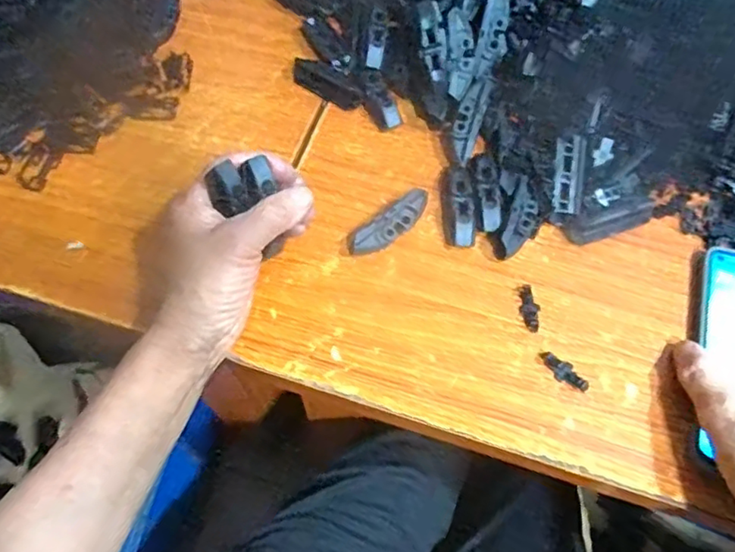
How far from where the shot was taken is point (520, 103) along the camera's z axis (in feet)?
1.54

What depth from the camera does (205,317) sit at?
35.1 cm

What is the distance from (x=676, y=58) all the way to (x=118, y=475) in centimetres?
47.2

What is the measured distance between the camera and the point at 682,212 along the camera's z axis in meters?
0.46

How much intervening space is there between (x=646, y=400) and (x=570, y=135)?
0.20m

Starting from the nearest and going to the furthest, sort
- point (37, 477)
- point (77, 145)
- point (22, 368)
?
point (37, 477) → point (77, 145) → point (22, 368)

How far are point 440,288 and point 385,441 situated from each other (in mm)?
161

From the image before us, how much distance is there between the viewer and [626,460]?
0.37 metres

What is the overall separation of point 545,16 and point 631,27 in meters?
0.07

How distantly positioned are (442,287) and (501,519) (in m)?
0.21

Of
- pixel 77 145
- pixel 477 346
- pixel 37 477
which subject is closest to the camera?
pixel 37 477

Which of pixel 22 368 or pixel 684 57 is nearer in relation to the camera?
pixel 684 57

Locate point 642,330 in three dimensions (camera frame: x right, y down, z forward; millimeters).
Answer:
(192, 38, 411)

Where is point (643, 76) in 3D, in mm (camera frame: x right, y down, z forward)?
(207, -149, 441)

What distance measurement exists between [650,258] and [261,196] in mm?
288

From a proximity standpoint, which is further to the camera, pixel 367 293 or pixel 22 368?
pixel 22 368

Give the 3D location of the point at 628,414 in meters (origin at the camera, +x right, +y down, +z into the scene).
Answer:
(0.169, 0.090, 0.381)

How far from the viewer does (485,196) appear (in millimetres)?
441

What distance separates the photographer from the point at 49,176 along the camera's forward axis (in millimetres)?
470

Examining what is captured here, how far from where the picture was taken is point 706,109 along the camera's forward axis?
44.2cm

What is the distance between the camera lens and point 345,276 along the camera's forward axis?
0.42m

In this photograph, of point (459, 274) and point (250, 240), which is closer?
point (250, 240)

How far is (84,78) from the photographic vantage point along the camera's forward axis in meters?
0.51
